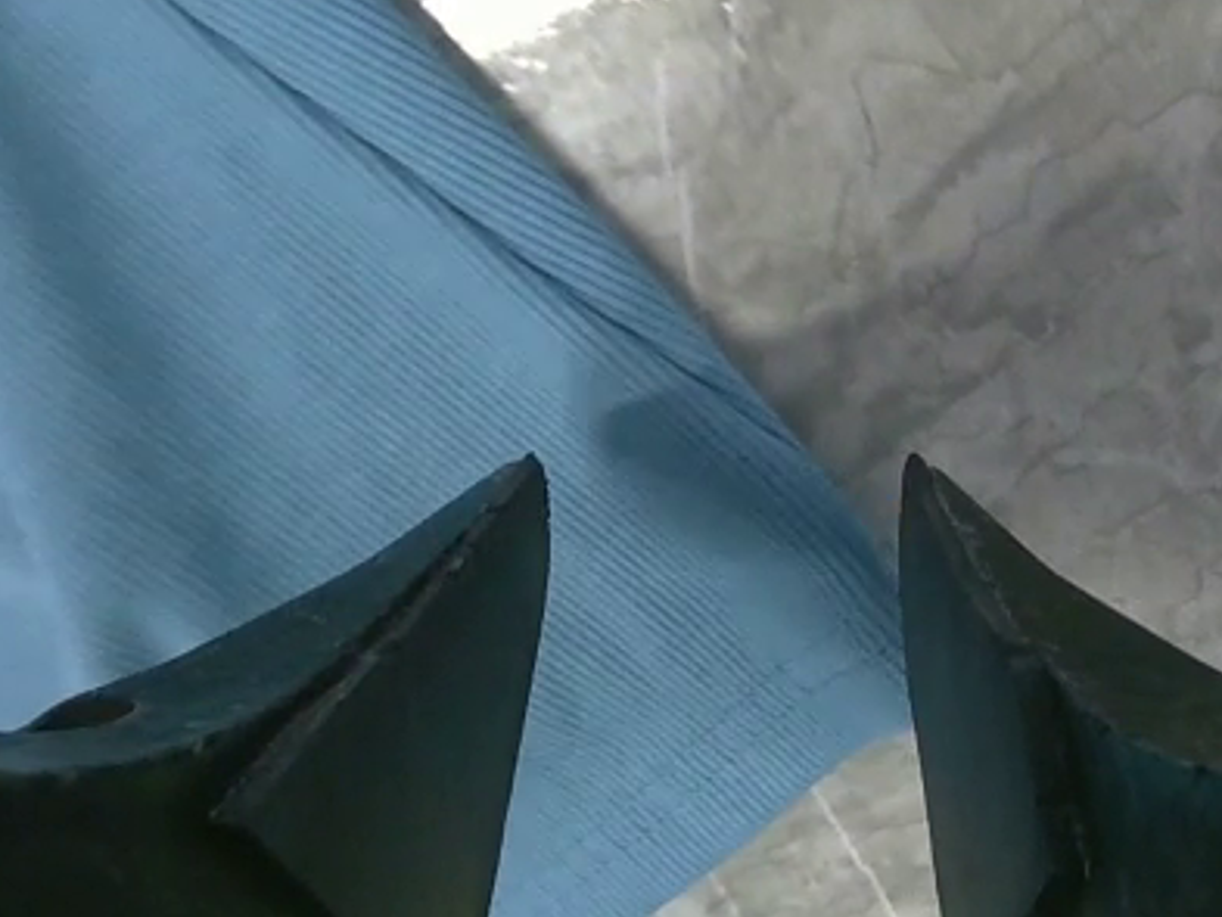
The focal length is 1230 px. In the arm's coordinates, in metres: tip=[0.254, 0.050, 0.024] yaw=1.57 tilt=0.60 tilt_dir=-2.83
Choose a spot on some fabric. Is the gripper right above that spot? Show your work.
Fabric: at (160, 275)
Spot straight below the gripper: (744, 454)
Offset right in the image: about -0.085 m
Offset up in the image: about 0.021 m
Image right, in the arm's axes = (cos(yaw), sin(yaw)) = (cos(1.57), sin(1.57)) = (0.001, 1.000)
Image up, in the arm's axes = (-sin(yaw), cos(yaw)) = (-1.000, 0.001)
Move = offset right * image right + offset up * image up = -0.085 * (0.001, 1.000) + 0.021 * (-1.000, 0.001) = (-0.021, -0.085) m
Target = tip + move = (0.254, 0.050) + (-0.021, -0.085) = (0.233, -0.035) m
Length of the move = sqrt((-0.021)^2 + (-0.085)^2) = 0.088 m
Lined up (within 0.02 m)? 0.088 >= 0.02, so no
